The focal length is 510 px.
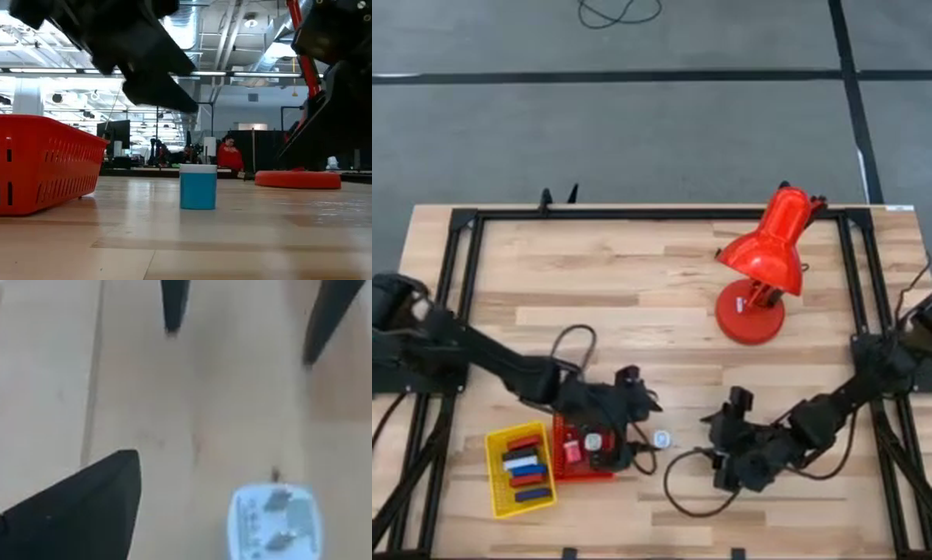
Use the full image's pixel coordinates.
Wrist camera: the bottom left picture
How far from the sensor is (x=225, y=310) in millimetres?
247

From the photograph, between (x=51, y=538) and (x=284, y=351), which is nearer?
(x=51, y=538)

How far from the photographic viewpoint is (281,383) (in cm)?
22.9

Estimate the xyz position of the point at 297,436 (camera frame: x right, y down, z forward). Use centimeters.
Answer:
(4.9, 0.7, 21.7)

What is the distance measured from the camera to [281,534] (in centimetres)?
16.2

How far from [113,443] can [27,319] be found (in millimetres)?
74

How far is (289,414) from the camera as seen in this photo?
0.222 meters

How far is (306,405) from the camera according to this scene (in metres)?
0.224

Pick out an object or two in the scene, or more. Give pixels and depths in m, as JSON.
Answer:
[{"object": "adapter", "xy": [272, 534], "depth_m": 0.163}]

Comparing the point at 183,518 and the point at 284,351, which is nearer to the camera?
the point at 183,518

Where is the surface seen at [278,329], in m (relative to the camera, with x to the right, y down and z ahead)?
(0.046, -0.044, 0.243)

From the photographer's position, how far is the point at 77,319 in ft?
0.793

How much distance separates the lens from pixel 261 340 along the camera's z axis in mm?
240

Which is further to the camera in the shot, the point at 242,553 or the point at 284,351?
the point at 284,351

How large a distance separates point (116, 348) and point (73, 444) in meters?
0.049

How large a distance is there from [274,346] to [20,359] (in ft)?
0.371

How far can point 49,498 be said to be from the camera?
8.5 centimetres

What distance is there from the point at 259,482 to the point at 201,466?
0.024 meters
